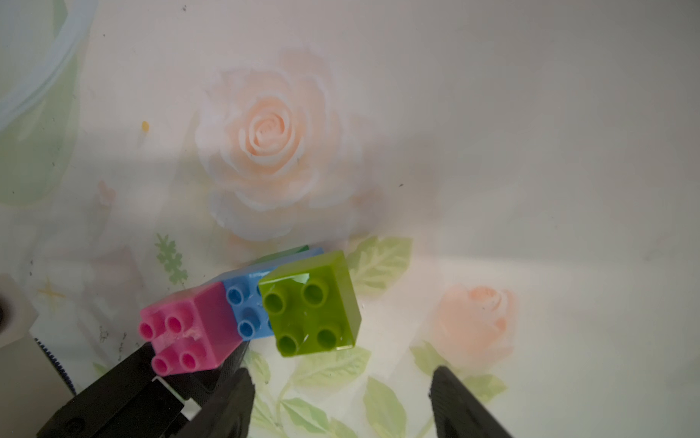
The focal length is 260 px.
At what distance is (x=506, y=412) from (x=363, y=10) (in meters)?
0.219

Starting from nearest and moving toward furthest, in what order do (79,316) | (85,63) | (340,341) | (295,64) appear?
(340,341) < (295,64) < (85,63) < (79,316)

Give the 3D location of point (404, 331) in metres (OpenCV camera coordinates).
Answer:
(0.032, 0.064, 0.152)

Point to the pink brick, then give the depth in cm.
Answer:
[189,331], 10.8 cm

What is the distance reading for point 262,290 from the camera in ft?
0.331

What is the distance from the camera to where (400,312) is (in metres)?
0.150

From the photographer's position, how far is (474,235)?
0.446 feet

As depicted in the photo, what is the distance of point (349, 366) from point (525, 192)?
13.8 cm

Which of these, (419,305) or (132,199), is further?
(132,199)

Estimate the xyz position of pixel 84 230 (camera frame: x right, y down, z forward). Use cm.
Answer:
(-21.1, 0.8, 19.4)

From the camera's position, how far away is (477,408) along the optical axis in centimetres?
7.0

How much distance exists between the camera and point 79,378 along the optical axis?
0.226m

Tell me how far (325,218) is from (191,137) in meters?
0.100

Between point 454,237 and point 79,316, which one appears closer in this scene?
point 454,237

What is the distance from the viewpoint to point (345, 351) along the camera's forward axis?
0.162 meters

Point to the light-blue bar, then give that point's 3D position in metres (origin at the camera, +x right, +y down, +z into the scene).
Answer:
(244, 305), at (-0.051, 0.039, 0.119)

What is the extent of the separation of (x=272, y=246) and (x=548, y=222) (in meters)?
0.152

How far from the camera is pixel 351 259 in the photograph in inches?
5.95

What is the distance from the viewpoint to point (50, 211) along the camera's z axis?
199 millimetres
